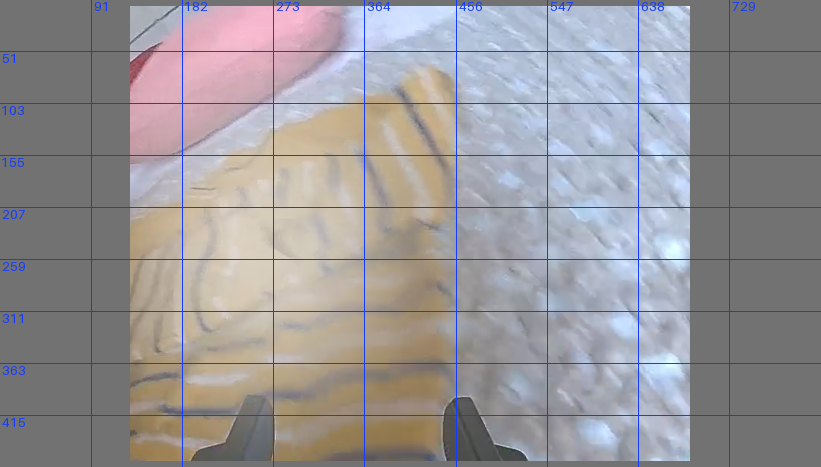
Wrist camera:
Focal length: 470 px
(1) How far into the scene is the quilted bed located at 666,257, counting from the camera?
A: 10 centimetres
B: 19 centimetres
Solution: B
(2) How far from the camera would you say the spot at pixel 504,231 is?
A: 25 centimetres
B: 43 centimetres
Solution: A
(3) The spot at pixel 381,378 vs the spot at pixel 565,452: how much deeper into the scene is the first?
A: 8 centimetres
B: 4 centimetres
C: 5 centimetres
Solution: C
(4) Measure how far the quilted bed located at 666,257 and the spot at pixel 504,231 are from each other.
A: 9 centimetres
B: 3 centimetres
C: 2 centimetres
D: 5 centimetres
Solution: A
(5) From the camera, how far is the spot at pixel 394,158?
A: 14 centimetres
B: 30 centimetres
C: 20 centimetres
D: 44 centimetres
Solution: B
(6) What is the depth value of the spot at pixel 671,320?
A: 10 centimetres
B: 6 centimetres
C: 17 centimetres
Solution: C
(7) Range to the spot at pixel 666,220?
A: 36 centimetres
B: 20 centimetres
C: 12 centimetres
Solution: B
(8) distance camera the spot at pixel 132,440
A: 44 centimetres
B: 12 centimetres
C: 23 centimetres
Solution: C
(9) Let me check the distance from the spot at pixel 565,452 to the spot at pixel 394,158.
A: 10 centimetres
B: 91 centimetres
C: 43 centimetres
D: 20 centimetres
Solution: D
